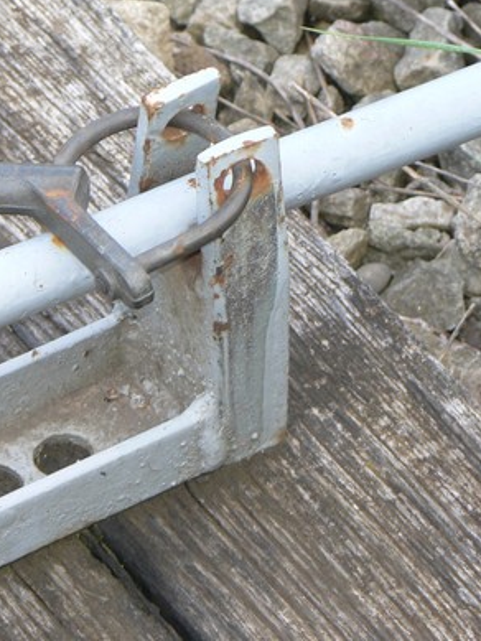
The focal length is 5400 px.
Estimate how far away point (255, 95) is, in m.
2.34
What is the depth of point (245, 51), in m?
2.45
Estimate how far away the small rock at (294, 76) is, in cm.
254.7
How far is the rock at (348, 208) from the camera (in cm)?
249.4
